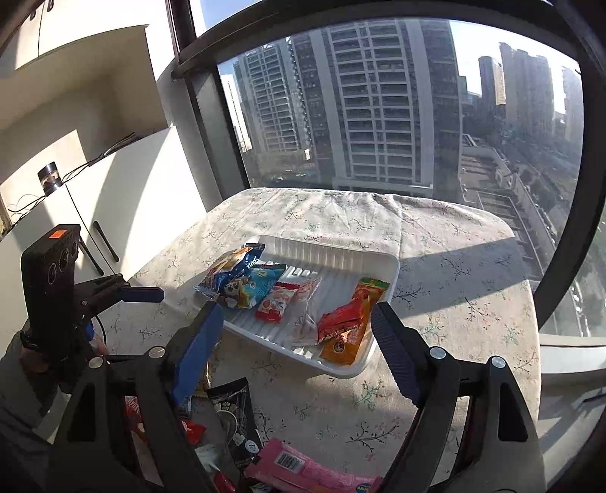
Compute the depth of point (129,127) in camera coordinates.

~69.5 cm

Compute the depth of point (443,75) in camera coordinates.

~33.8 cm

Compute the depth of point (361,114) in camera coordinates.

~50.5 cm

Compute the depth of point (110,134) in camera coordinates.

~68.8 cm

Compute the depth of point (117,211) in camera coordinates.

~50.1 cm

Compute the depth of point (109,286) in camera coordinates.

~20.7 cm

